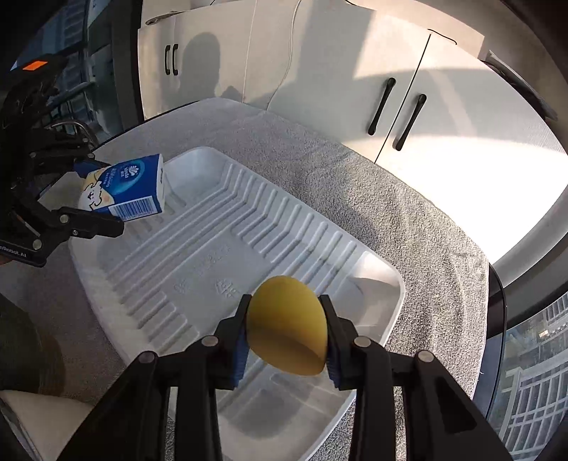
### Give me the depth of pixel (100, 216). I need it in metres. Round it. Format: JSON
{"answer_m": 0.11}

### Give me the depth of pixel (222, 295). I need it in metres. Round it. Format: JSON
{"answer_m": 0.17}

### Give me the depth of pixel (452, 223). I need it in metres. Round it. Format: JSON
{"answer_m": 0.29}

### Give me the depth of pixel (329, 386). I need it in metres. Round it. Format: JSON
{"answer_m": 0.13}

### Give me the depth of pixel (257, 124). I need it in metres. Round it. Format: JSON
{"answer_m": 0.35}

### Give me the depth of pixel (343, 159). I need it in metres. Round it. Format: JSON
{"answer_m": 0.32}

